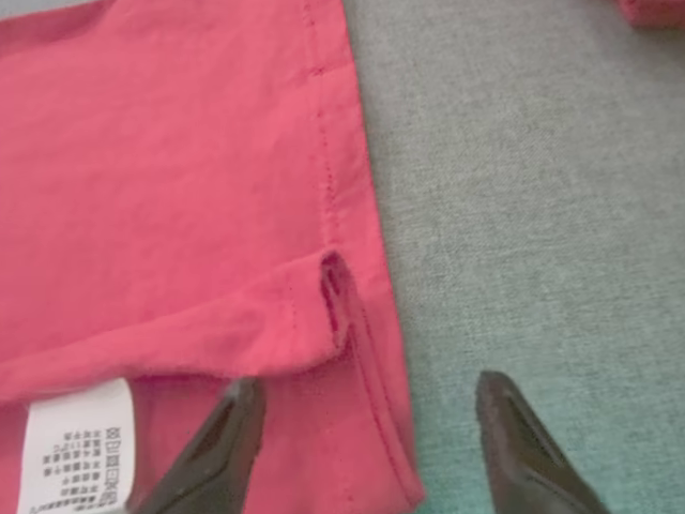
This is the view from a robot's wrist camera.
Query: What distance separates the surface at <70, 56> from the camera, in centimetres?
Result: 23.8 cm from the camera.
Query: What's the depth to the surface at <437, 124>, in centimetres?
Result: Its depth is about 18.1 cm.
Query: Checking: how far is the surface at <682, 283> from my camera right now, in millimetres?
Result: 137 mm, roughly.
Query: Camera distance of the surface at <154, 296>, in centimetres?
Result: Roughly 15.9 cm.
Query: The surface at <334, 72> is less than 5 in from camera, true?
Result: No
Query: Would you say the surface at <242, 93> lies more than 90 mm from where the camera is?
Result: Yes
